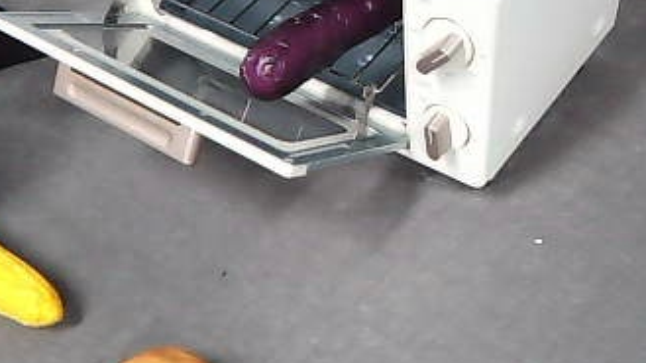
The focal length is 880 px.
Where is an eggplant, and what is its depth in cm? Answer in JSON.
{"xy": [305, 44], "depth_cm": 58.0}
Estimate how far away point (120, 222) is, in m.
0.69
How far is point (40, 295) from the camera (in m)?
0.62
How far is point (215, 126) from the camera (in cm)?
58.2
